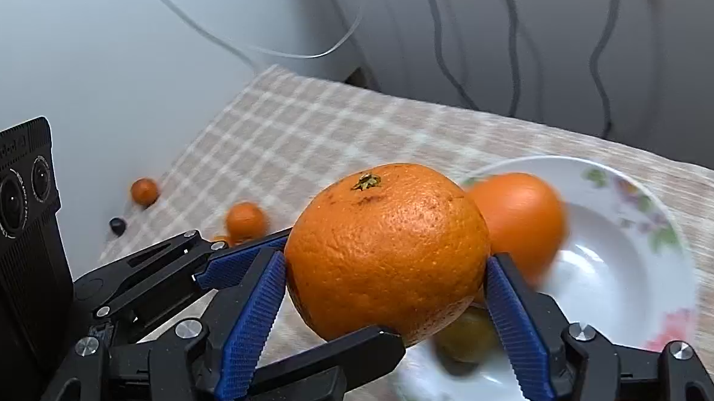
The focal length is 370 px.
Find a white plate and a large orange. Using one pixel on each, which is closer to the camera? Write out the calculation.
White plate: pixel (623, 272), depth ≈ 17.1 cm
Large orange: pixel (389, 247), depth ≈ 10.2 cm
Compare the depths: 10.2 < 17.1
Closer: large orange
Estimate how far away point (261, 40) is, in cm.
51.6
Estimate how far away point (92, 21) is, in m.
0.321
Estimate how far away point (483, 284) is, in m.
0.115
